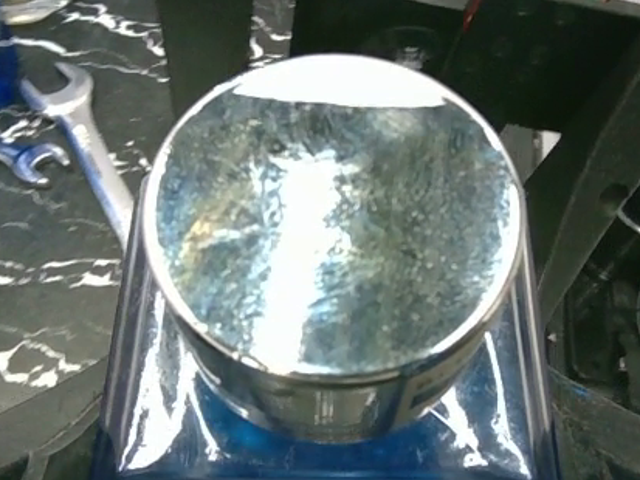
> does the camera sit more than 70 centimeters from the point at (602, 281)
Write 1 for yes and 0 for no.
0
> distance from camera to the point at (107, 250) in cm? Reply in plain English.
Around 41.6 centimeters.
> Which lies at a shorter distance from the camera: the point at (420, 42) or the point at (496, 392)? Reply in plain English.
The point at (496, 392), it seems.
> Which has the larger distance to the camera, the point at (368, 293) or the point at (120, 389)? Reply in plain English.
The point at (120, 389) lies farther out.
